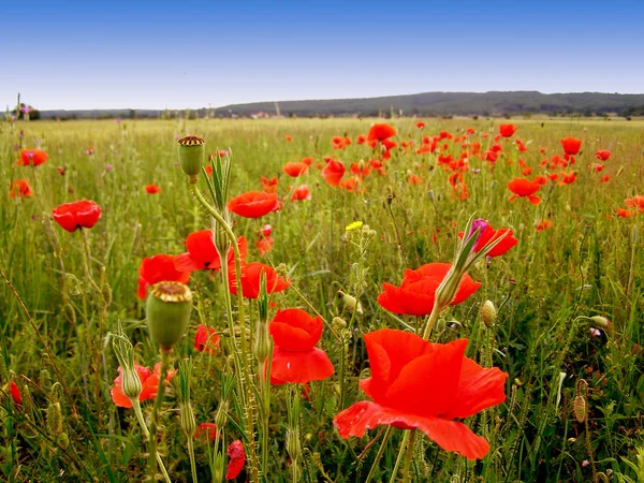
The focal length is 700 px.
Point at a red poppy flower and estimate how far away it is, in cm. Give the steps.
Position in the image: (424, 391)
Opposite edges: (360, 382), (501, 401)
Size in the image = sqrt((501 - 360)**2 + (401 - 382)**2) = 142 px
Physical size ~ 5.3 cm
Depth = focal length * physical size / size in the image = 700 * 5.3 / 142 = 26.1 cm
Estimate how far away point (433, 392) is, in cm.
25.9
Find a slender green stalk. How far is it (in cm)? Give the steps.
Position in the image: (157, 409)
Opposite edges: (150, 479), (165, 349)
Size in the image = sqrt((165 - 150)**2 + (479 - 349)**2) = 131 px
Physical size ~ 3.7 cm
Depth = focal length * physical size / size in the image = 700 * 3.7 / 131 = 19.8 cm
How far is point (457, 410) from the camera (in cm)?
27.5
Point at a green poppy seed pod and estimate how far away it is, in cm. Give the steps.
Position in the image: (169, 312)
Opposite edges: (164, 348), (172, 281)
Size in the image = sqrt((172 - 164)**2 + (348 - 281)**2) = 67 px
Physical size ~ 1.9 cm
Depth = focal length * physical size / size in the image = 700 * 1.9 / 67 = 19.9 cm
